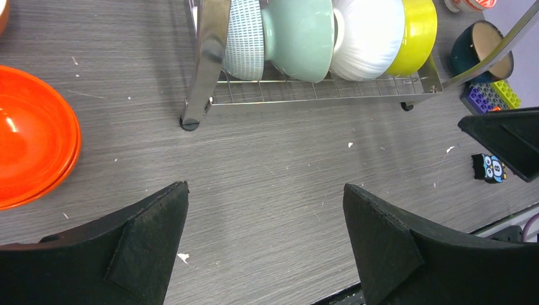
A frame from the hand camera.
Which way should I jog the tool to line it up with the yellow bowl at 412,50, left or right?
right
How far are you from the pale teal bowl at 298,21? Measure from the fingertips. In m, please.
approx. 0.192 metres
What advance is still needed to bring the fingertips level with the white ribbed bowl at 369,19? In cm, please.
approx. 22.0 centimetres
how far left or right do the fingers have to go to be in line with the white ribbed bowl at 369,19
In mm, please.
right 112 millimetres
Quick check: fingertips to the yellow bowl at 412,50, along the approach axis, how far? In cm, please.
approx. 23.5 centimetres
